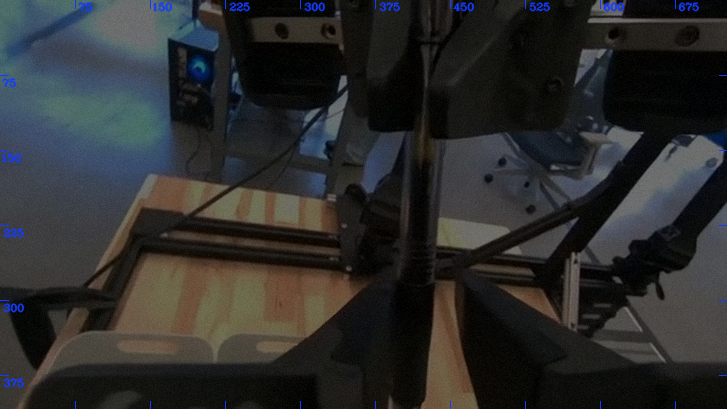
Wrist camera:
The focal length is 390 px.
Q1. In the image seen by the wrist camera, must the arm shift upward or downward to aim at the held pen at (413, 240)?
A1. Camera frame says up.

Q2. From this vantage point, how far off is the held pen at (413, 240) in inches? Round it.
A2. Looks like 4 inches.

